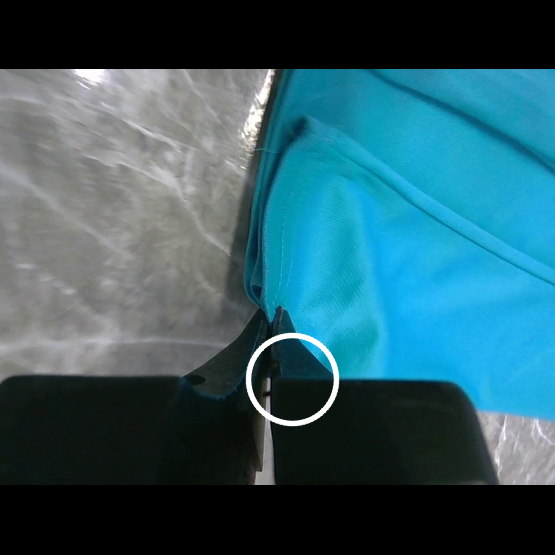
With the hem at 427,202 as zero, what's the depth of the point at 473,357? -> 0.048 m
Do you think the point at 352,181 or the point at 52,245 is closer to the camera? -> The point at 52,245
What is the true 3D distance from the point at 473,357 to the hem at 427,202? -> 0.112 m
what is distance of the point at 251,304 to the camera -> 0.159 m
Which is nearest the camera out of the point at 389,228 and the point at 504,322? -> The point at 389,228
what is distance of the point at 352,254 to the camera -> 0.162 m
